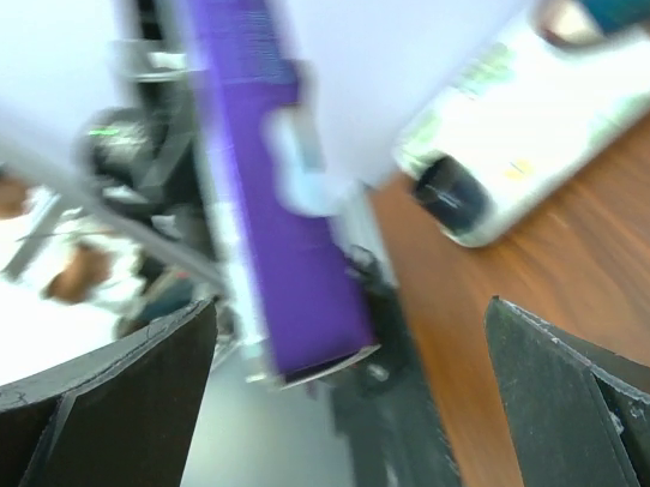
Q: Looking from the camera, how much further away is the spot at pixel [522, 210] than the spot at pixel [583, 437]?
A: 40 cm
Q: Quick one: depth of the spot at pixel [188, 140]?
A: 22 cm
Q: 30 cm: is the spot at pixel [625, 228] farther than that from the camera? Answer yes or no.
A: Yes
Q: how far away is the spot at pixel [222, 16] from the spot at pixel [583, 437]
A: 19 cm
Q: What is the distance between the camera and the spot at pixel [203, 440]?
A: 73 cm
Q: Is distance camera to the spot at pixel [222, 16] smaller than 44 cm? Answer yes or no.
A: Yes
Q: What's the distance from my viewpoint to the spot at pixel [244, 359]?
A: 78 cm
